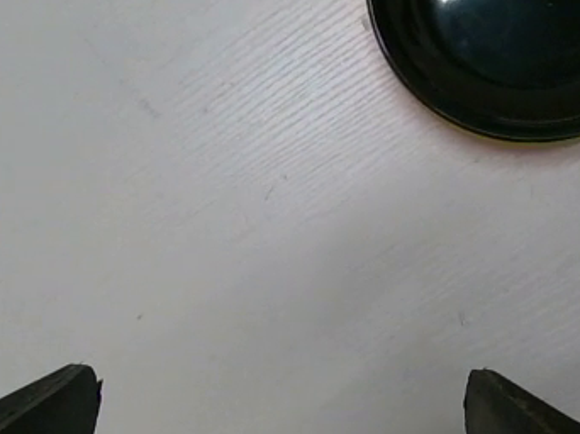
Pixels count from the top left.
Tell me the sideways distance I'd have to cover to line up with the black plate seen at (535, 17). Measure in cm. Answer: Right by 10.7 centimetres.
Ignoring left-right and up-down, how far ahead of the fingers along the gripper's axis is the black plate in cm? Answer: 20.4 centimetres.
